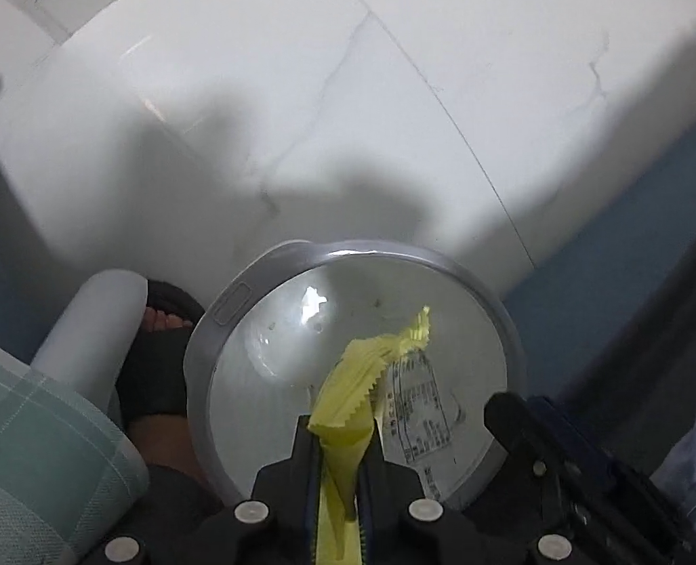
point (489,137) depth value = 45 centimeters
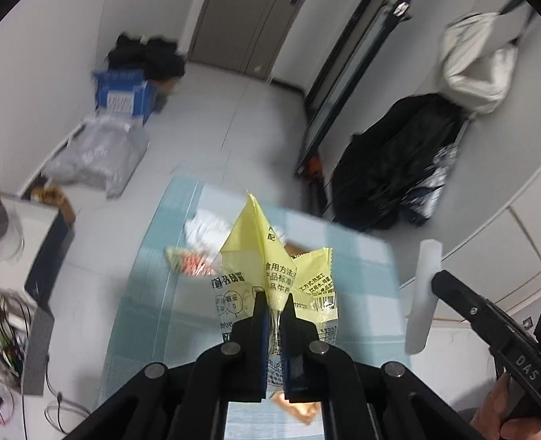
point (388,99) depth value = 74 centimeters
